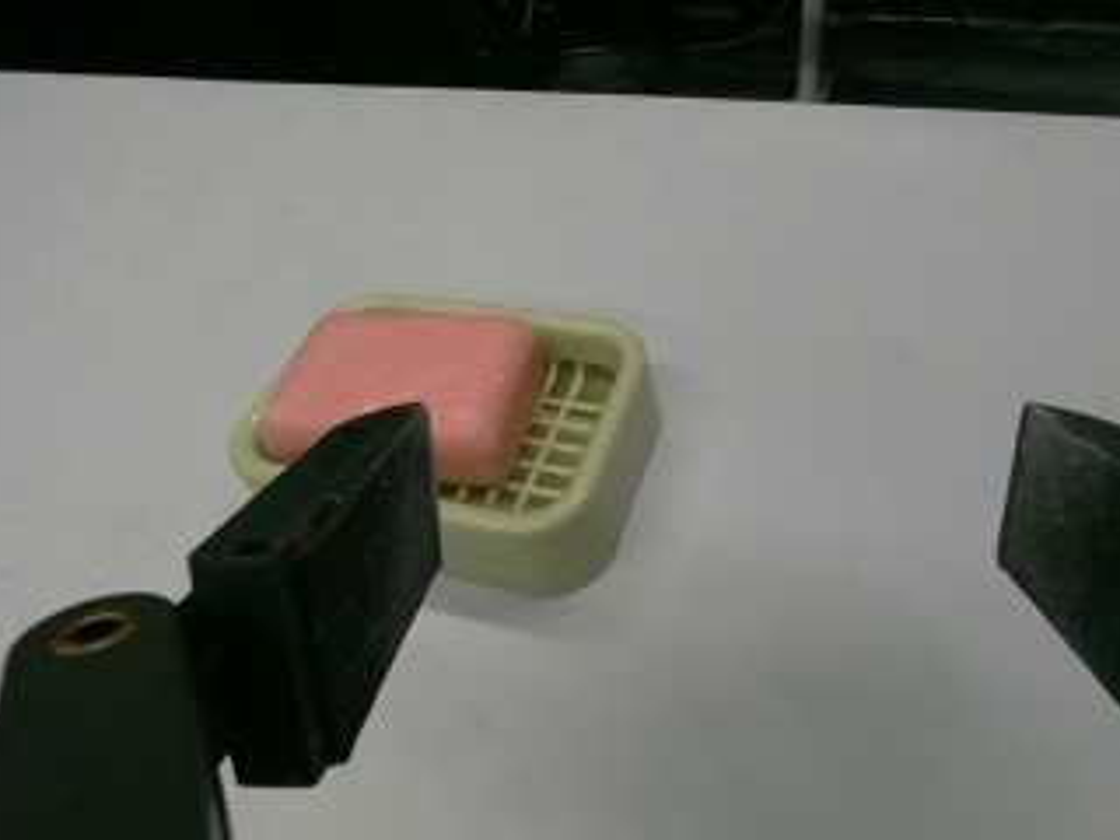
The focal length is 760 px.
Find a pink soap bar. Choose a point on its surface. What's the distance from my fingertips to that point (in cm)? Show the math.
Where the fingertips would meet: at (716, 463), depth: about 11.2 cm
Pink soap bar: at (460, 362), depth: about 22.9 cm
Forward = object depth - fingertip depth = 22.9 - 11.2 = 11.7 cm
Right of the fingertips: about -6.8 cm
Down from the fingertips: about -2.4 cm
Distance = sqrt(forward^2 + right^2 + down^2) = sqrt(11.7^2 + (-6.8)^2 + (-2.4)^2) = 13.7 cm
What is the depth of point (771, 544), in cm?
22.8
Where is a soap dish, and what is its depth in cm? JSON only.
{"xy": [530, 530], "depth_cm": 20.3}
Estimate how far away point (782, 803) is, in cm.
18.3
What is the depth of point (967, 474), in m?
0.236
